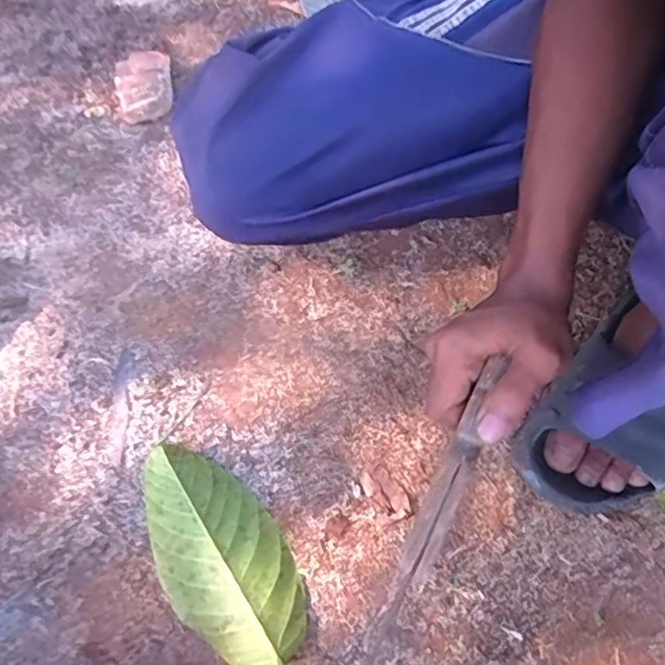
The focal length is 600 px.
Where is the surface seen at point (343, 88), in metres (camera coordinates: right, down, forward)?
(0.009, -0.181, 0.435)

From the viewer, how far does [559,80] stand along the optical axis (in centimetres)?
37.8

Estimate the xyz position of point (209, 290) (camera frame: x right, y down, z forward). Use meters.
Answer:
(-0.115, -0.040, 0.570)

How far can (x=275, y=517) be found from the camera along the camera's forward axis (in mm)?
475

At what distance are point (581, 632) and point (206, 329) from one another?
0.39 m

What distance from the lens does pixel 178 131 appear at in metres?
0.46

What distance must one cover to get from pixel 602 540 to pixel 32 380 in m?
0.48

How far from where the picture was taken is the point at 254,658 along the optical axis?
411mm

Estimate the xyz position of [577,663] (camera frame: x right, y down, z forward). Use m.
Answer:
(0.175, 0.235, 0.422)

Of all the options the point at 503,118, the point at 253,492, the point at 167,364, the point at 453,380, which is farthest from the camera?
the point at 167,364

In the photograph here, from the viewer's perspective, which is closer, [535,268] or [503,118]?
[535,268]

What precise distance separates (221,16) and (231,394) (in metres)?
0.56

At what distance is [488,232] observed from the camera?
0.61 m

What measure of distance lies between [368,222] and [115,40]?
50.7 cm

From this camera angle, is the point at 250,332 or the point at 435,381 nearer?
the point at 435,381

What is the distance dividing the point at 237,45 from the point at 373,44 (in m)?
0.11

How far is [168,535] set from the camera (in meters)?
0.46

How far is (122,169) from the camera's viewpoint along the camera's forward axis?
0.64 meters

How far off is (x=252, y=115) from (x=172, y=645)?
0.38 meters

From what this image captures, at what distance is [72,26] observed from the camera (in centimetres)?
77.1

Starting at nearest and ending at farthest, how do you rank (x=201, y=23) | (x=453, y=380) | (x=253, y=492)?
1. (x=453, y=380)
2. (x=253, y=492)
3. (x=201, y=23)

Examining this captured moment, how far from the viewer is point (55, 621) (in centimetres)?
44.2

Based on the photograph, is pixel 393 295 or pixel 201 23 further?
pixel 201 23
